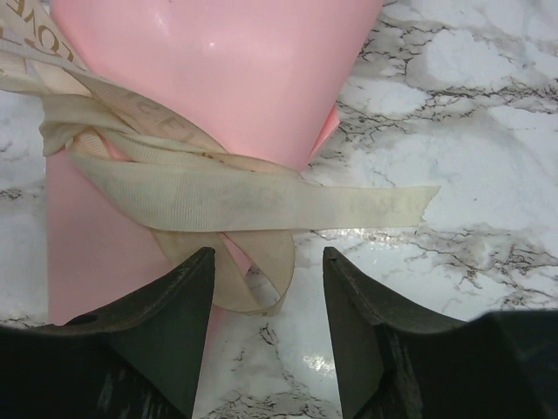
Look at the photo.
how much left or right till im lined up with the cream ribbon
[mm] Tell me briefly.
=> Roughly 29 mm to the left for the cream ribbon.
How far to the left or right of where the gripper is pointing is the pink paper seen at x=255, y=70, in mm? Answer in a sentence.
=> That's 5 mm to the left.
How far must the jaws travel forward to reach the level of the pink paper, in mm? Tell me briefly.
=> Close to 64 mm.
